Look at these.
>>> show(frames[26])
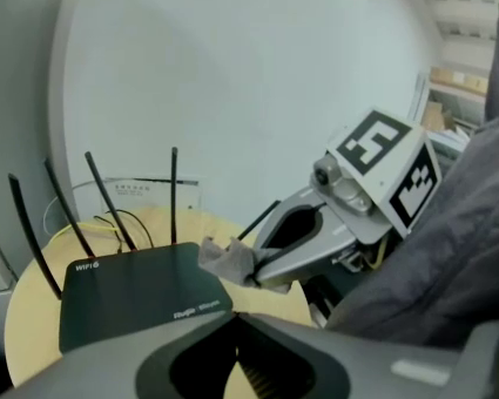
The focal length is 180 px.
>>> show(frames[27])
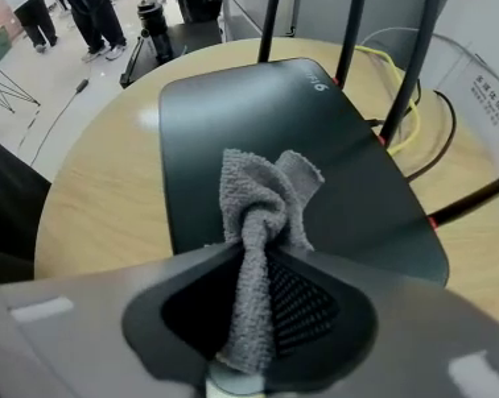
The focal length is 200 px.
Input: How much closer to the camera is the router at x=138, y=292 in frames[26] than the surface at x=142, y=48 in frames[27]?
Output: 397 millimetres.
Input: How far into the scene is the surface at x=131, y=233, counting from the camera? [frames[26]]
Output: 363 millimetres.
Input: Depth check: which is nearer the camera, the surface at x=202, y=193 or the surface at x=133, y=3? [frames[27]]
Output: The surface at x=202, y=193.
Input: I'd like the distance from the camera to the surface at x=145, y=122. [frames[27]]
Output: 198 millimetres.
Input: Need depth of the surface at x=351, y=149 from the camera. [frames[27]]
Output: 137 millimetres.
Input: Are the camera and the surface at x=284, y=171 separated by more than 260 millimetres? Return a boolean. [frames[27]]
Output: False
